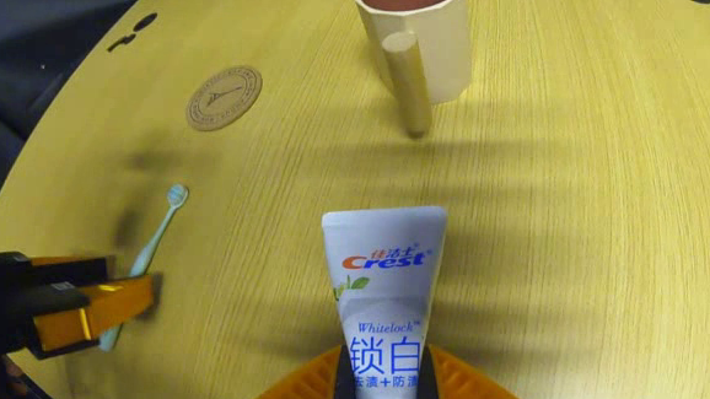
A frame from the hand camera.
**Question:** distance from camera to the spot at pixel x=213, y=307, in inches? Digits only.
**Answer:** 11.2

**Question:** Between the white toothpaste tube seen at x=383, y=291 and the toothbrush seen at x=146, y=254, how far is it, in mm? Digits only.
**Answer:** 274

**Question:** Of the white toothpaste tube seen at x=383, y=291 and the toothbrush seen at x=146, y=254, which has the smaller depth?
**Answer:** white toothpaste tube

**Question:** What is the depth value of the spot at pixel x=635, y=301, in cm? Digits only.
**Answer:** 19.7

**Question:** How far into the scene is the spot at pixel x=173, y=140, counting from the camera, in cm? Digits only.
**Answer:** 39.1

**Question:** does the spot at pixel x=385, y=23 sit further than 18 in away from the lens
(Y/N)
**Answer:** N

